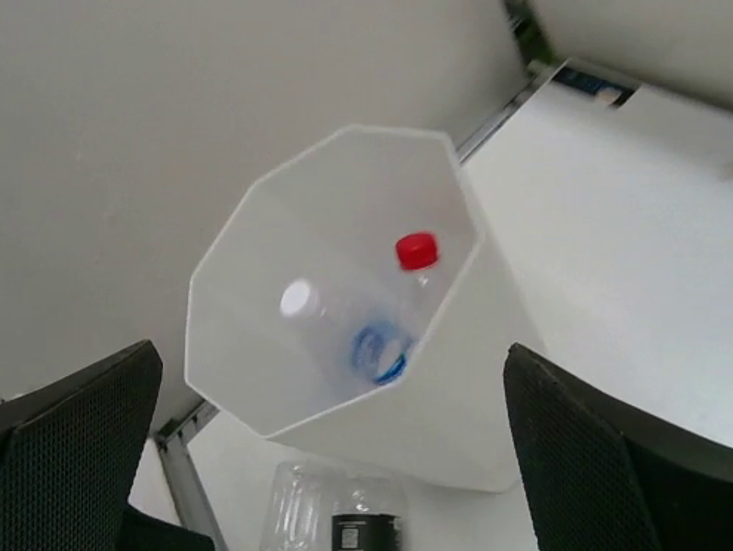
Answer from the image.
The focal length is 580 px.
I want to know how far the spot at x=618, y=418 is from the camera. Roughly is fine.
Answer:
About 0.10 meters.
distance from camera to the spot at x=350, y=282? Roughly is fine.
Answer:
About 0.48 meters from the camera.
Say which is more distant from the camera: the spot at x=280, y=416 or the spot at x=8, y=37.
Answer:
The spot at x=8, y=37 is more distant.
